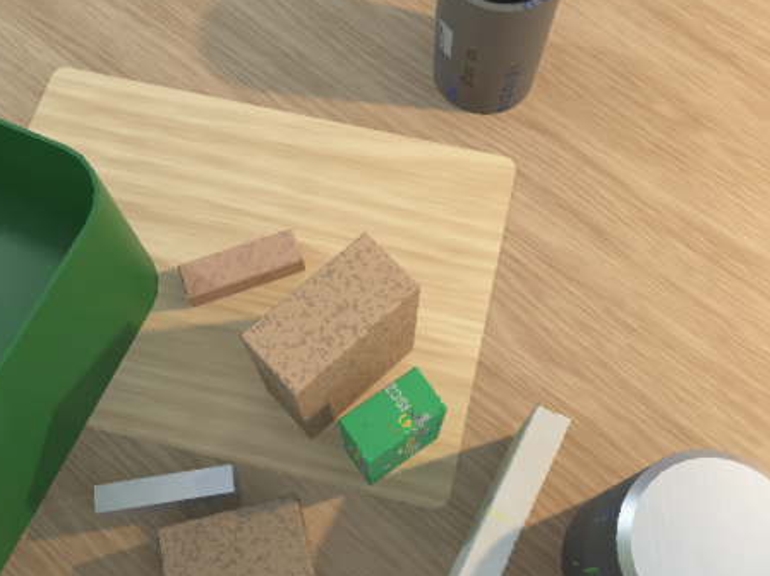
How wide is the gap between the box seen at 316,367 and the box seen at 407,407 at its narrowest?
approximately 1.4 centimeters
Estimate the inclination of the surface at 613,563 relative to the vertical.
approximately 1 deg
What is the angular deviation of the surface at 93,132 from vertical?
approximately 90 deg
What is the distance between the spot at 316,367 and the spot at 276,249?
approximately 12.2 centimeters
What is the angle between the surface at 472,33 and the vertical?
approximately 1 deg
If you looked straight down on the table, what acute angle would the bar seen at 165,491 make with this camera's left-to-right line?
approximately 9 deg
